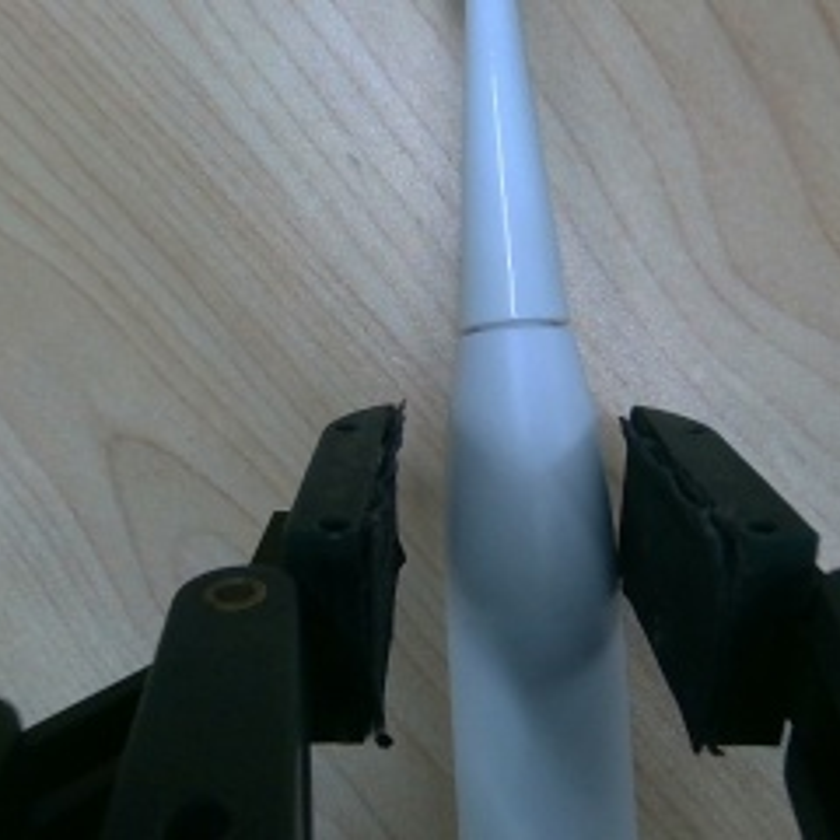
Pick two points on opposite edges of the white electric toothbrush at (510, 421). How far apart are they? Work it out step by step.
True size ≈ 1.7 cm
Opposite edges: (454, 425), (597, 417)
Apparent size = √((597 - 454)² + (425 - 417)²) = 143 px
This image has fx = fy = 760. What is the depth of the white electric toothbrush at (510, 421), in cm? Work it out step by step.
Depth = focal length × true size / apparent size = 760 × 1.7 / 143 = 9.0 cm
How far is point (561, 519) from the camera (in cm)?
8.6
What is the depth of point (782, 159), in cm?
11.8
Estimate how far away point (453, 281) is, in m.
0.121
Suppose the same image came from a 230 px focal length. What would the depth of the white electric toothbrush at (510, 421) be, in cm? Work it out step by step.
Depth = focal length × true size / apparent size = 230 × 1.7 / 143 = 2.7 cm
